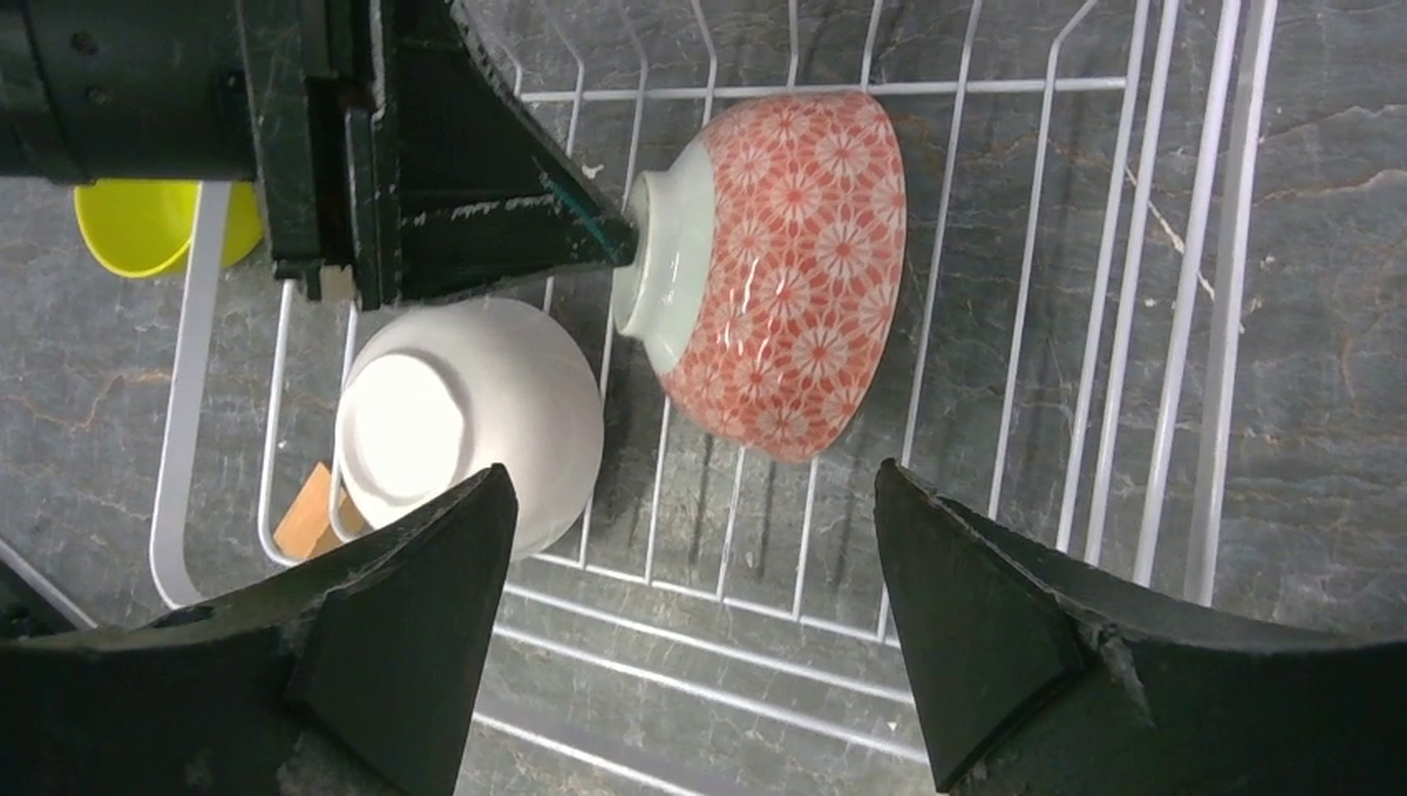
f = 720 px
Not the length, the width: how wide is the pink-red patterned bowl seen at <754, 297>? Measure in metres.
approx. 0.071 metres
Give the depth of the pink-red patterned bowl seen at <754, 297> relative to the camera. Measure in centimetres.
approx. 18.0 centimetres
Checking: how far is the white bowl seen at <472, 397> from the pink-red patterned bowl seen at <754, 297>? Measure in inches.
approx. 4.6 inches
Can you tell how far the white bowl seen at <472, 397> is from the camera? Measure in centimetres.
approx. 24.8 centimetres
